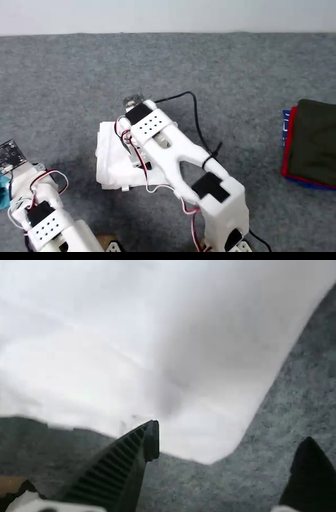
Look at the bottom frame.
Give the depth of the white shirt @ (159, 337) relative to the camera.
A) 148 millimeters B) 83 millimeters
A
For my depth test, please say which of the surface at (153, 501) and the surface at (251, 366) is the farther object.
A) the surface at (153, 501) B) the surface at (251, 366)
A
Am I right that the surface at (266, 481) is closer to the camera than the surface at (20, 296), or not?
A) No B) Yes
A
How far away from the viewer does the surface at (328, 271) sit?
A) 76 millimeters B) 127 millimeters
B
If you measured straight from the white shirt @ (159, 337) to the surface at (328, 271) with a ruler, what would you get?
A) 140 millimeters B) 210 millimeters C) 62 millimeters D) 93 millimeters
D
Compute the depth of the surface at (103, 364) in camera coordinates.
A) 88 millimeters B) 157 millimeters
B
